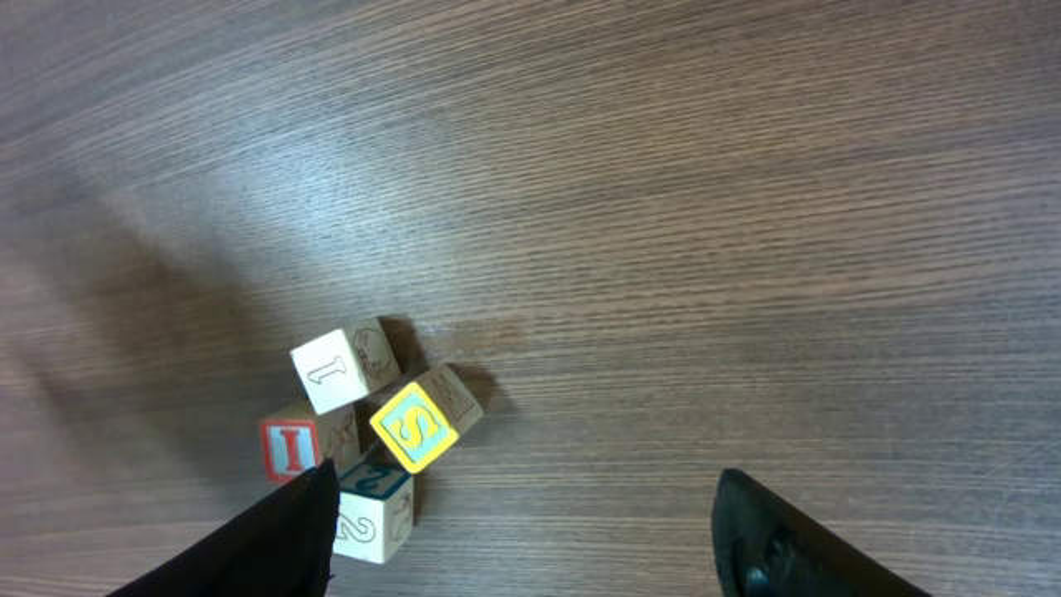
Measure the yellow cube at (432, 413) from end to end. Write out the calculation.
Real size ≈ 3.9 cm
Opposite edges: (390, 447), (465, 387)
Apparent size = sqrt((465 - 390)^2 + (447 - 387)^2) = 96 px
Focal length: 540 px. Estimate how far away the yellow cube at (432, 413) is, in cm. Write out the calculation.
Distance = focal length * real size / apparent size = 540 * 3.9 / 96 = 21.9 cm
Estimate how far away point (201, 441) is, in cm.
28.6
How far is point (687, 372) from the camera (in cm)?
21.5
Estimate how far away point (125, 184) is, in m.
0.277
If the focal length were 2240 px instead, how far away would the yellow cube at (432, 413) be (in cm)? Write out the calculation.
Distance = focal length * real size / apparent size = 2240 * 3.9 / 96 = 91.0 cm
